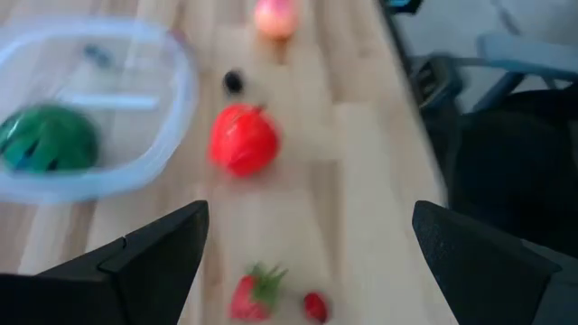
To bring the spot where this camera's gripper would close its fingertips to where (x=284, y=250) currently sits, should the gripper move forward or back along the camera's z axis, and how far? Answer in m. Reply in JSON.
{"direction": "forward", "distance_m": 0.127}

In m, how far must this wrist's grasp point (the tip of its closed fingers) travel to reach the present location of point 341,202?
0.156

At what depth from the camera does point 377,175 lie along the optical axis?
27.8 centimetres

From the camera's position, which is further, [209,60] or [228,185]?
[209,60]

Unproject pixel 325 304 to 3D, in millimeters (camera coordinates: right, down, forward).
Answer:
(25, 104, 216)

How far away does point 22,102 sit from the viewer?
27.0 centimetres

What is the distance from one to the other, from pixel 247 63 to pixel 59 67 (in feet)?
0.626

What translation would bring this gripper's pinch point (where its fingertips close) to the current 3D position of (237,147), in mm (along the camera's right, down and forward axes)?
(-53, -33, 123)

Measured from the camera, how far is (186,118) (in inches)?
11.13

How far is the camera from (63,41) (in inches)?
12.18

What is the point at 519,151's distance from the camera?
0.958 feet

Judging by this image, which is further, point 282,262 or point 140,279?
point 282,262

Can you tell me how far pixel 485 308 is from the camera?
0.075 m

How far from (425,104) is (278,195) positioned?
0.648 ft

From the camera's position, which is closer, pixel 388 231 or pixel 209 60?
pixel 388 231

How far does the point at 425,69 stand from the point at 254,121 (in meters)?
0.229

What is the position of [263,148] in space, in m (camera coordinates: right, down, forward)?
(-0.023, -0.013, 0.236)

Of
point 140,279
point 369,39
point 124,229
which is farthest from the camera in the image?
point 369,39

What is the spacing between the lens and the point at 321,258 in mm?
237

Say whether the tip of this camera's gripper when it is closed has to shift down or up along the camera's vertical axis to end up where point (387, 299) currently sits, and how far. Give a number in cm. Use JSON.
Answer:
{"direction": "down", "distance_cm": 8.6}

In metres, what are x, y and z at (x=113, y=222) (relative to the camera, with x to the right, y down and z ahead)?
(-0.141, 0.046, 0.230)

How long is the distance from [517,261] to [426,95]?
300 millimetres

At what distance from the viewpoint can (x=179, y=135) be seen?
27.3cm

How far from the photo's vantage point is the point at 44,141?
0.646 ft

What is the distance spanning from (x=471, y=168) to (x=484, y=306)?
0.827 feet

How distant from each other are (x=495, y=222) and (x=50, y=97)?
433mm

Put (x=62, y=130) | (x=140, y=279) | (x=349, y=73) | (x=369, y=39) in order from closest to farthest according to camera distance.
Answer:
(x=140, y=279) → (x=62, y=130) → (x=349, y=73) → (x=369, y=39)
